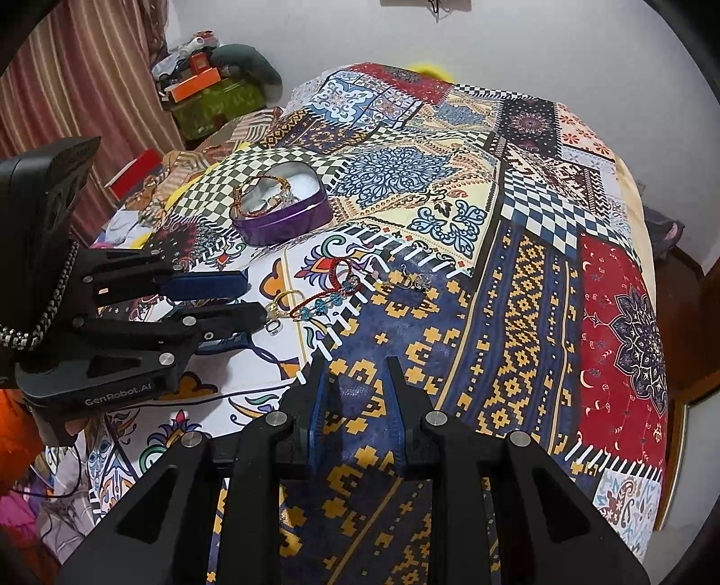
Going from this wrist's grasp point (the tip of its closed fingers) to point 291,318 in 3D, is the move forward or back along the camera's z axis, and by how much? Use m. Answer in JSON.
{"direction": "forward", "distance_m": 0.033}

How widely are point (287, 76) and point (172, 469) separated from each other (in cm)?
184.8

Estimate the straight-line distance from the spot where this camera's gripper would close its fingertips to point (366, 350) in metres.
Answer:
0.016

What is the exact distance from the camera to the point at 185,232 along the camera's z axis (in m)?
0.292

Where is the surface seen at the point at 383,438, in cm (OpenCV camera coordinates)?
(1.3, 5.8, 10.4)

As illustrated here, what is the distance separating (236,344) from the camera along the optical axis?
15.3 centimetres

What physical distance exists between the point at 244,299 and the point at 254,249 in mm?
99

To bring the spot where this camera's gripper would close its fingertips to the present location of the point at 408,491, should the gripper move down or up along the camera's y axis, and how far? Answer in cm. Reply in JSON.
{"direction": "down", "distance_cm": 4.3}

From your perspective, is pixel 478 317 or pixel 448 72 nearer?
pixel 478 317

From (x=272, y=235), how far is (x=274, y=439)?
0.213 metres

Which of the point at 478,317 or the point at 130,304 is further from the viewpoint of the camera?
the point at 130,304

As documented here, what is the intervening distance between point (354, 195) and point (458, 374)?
8.18 inches

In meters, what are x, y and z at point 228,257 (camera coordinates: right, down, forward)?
(-0.124, -0.041, 0.260)

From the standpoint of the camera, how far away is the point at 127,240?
0.594 m

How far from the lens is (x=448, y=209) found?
0.198m

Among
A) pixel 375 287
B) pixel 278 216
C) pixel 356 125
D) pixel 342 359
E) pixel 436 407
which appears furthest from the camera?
pixel 356 125

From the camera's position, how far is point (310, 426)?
7.5 centimetres

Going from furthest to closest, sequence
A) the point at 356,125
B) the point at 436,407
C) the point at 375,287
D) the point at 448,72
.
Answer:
the point at 448,72, the point at 356,125, the point at 375,287, the point at 436,407

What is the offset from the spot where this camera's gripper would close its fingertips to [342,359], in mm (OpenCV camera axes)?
(-5, -5, 10)

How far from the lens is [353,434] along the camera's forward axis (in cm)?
10.7

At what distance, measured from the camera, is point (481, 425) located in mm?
112

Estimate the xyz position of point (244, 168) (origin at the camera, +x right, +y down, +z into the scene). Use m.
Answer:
(-0.150, -0.181, 0.341)

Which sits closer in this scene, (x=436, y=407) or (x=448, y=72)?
(x=436, y=407)

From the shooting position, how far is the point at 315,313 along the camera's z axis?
16.2cm

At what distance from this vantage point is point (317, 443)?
72 mm

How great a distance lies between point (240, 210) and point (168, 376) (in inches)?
7.96

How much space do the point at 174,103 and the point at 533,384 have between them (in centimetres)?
189.3
